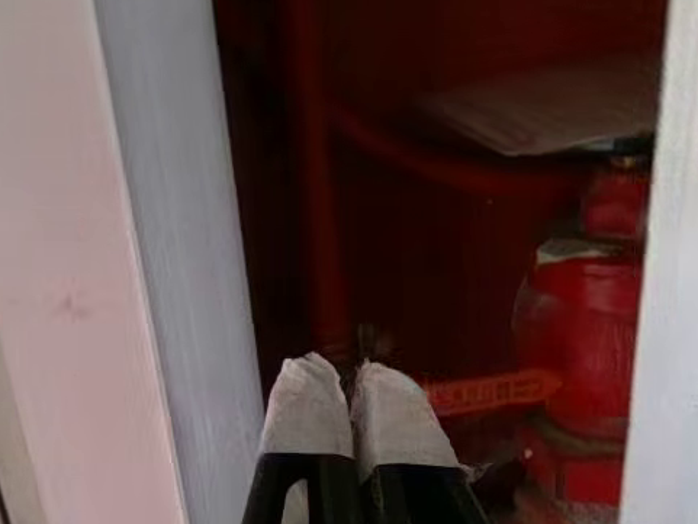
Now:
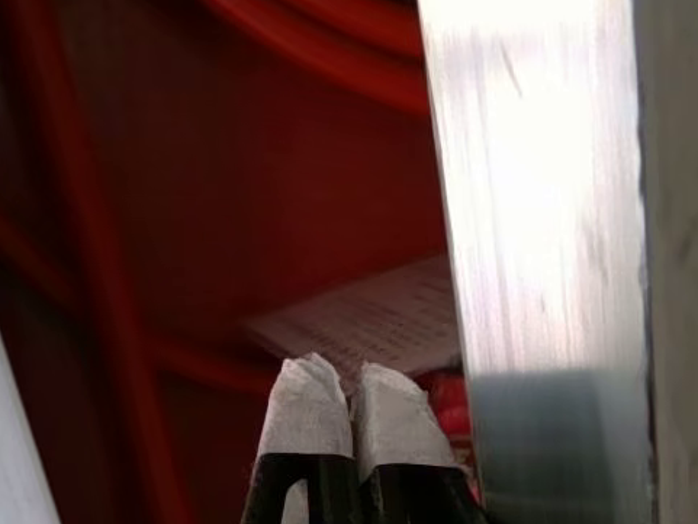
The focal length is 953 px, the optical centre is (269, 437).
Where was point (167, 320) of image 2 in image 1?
[341, 92]
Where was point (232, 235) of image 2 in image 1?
[418, 14]
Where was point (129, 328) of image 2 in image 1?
[312, 82]
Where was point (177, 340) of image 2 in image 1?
[349, 112]
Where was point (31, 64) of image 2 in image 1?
out of view
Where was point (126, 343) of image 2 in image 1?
[307, 96]
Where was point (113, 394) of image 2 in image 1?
[286, 146]
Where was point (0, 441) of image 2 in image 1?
[198, 142]
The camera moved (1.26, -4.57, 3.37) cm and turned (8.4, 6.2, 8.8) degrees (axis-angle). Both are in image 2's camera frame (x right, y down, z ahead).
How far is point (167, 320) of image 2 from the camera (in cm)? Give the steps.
In image 1: (341, 92)
Lens distortion: small
Without the rotation = (341, 92) rotated by (-8.4, -6.2, -8.8) degrees = (196, 244)
Parallax in y = 244 - 320 = -76 px
Pixels from centre = 244 - 437 = -193 px
Depth = (focal length × move down - pixels from centre × move ahead) / parallax = (953 × (-4.57) - (-193) × 3.37) / (-76) = (-4355.21 - (-650.41)) / (-76) = -3704.8 / (-76) = 48.7 cm
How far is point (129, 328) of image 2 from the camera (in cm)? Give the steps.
In image 1: (312, 82)
Lens distortion: small
Without the rotation = (312, 82) rotated by (-8.4, -6.2, -8.8) degrees = (167, 238)
Parallax in y = 238 - 328 = -90 px
Pixels from centre = 238 - 437 = -199 px
Depth = (focal length × move down - pixels from centre × move ahead) / parallax = (953 × (-4.57) - (-199) × 3.37) / (-90) = (-4355.21 - (-670.63)) / (-90) = -3684.58 / (-90) = 40.9 cm
